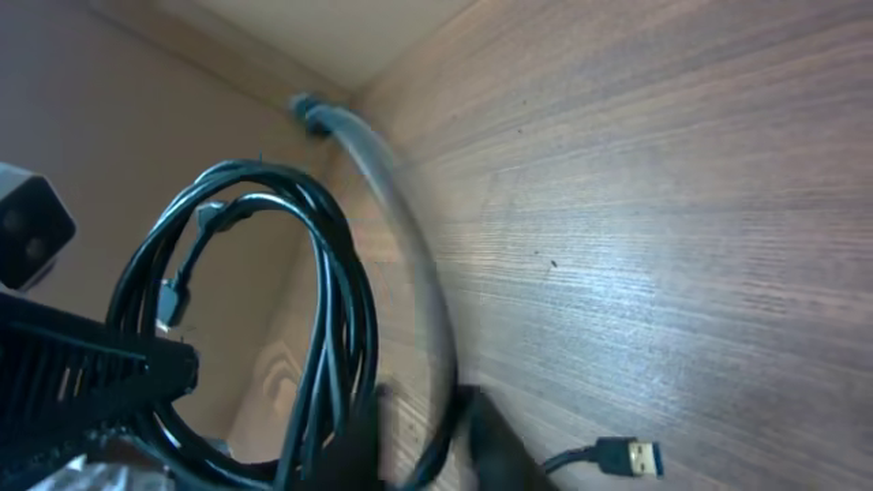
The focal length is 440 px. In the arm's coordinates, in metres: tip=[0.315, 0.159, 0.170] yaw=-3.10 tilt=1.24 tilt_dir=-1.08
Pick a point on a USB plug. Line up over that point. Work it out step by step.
USB plug: at (630, 454)
Where the gripper would land: (767, 474)
Error right in the picture ~ -0.061 m
Error up in the picture ~ 0.015 m
Picture right, in the arm's axes = (cos(yaw), sin(yaw)) = (cos(-3.10), sin(-3.10)) = (-0.999, -0.042)
Picture up, in the arm's axes = (-sin(yaw), cos(yaw)) = (0.042, -0.999)
Move = error right * picture right + error up * picture up = -0.061 * (-0.999, -0.042) + 0.015 * (0.042, -0.999) = (0.062, -0.012) m
Target = tip + move = (0.315, 0.159) + (0.062, -0.012) = (0.377, 0.147) m
Distance to move = sqrt(0.062**2 + (-0.012)**2) = 0.063 m
Lined up to begin with (within 0.02 m)? 0.063 >= 0.02, so no
